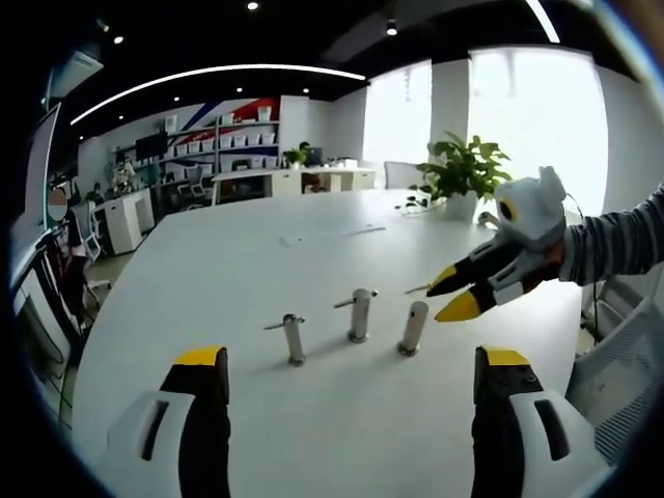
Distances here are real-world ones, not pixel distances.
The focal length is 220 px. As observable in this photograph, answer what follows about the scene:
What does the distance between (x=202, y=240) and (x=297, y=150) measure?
10.147 ft

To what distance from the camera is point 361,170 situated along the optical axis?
10.725 feet

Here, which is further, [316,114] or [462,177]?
[316,114]

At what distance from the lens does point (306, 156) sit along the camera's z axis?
3518 mm

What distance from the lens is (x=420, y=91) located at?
8.844 ft

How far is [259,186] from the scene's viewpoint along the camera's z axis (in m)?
4.53

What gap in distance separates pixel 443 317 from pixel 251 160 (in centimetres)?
534.2

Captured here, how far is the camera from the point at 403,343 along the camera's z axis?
9.15 inches

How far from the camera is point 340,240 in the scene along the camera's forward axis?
53.7 centimetres

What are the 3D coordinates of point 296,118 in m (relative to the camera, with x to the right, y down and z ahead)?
(-1.260, -3.426, 4.716)

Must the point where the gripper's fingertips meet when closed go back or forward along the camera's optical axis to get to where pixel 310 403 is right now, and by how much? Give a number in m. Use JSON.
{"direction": "forward", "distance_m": 0.055}

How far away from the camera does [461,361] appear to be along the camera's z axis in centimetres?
21.4

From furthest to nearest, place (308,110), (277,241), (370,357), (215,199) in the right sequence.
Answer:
(308,110), (215,199), (277,241), (370,357)

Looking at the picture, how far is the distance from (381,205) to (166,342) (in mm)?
875

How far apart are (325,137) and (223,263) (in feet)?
18.97

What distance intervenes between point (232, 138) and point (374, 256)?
16.980 ft

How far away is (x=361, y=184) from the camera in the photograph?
3347 mm

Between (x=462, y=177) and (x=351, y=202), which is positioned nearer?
(x=462, y=177)

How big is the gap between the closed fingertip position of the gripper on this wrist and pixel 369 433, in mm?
102

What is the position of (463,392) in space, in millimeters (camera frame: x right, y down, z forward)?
(124, 146, 174)

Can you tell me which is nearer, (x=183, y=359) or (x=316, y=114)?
(x=183, y=359)

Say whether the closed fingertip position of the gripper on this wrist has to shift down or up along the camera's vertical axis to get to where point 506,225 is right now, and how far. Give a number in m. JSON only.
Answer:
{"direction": "up", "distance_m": 0.090}

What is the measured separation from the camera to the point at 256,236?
1.788 ft

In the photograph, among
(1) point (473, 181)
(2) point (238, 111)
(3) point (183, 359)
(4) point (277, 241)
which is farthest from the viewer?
(2) point (238, 111)

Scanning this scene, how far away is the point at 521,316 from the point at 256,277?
469 millimetres

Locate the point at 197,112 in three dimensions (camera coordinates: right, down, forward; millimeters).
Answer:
(-3627, -3461, 3615)

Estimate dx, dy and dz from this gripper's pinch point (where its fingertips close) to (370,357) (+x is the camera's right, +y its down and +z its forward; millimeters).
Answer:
(25, 58, 112)
